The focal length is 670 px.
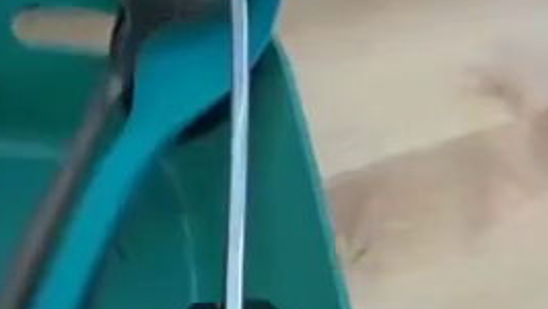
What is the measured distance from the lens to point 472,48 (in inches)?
11.86

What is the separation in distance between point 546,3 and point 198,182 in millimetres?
216

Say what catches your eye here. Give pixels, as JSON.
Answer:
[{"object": "teal utensil", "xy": [69, 295]}]

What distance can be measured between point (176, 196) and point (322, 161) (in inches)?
2.32

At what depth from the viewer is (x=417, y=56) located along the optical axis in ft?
0.938

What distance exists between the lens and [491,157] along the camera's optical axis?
0.269 meters

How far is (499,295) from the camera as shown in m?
0.234

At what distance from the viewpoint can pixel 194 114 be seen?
0.517ft

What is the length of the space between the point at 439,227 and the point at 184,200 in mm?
93

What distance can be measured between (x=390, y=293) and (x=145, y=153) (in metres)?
0.105

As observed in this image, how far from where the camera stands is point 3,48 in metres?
0.173

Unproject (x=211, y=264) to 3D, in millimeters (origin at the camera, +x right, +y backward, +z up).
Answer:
(-19, -196, -33)

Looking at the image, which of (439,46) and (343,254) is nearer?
(343,254)

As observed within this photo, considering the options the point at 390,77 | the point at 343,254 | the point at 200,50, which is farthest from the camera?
the point at 390,77

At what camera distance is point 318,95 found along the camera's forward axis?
0.255 metres

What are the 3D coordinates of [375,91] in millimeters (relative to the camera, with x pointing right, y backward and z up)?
(38, -267, 23)

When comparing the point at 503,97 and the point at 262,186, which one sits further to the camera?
the point at 503,97

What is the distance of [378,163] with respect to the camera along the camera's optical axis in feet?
0.810
